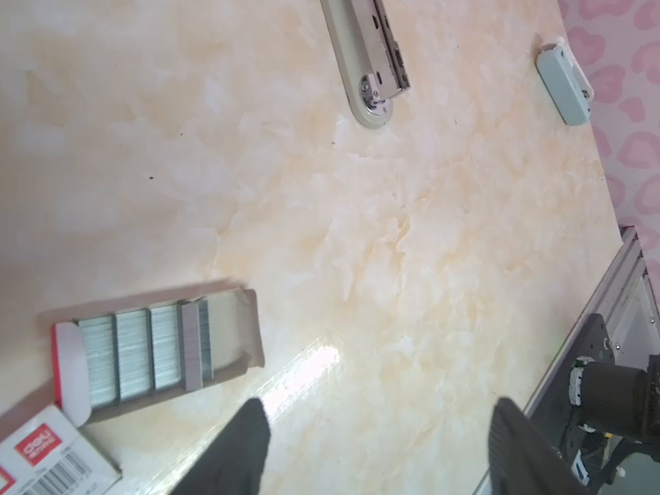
- To nudge the staples at (134, 353) with the gripper, which way should the gripper head, left or right, from the camera's view?
- Left.
- Moving sideways at a steady speed, the staple box at (2, 473) would exit the picture slowest by heading which way, left or right?
- Right.
- A vertical line starts at the photo's centre and slides sideways. To cross the staple box at (2, 473) before reaching a side edge, which way should it slide, left or right?
- Left.
- Would the staples at (134, 353) appear on the left or right if this photo were shown mirrored?
- Right.
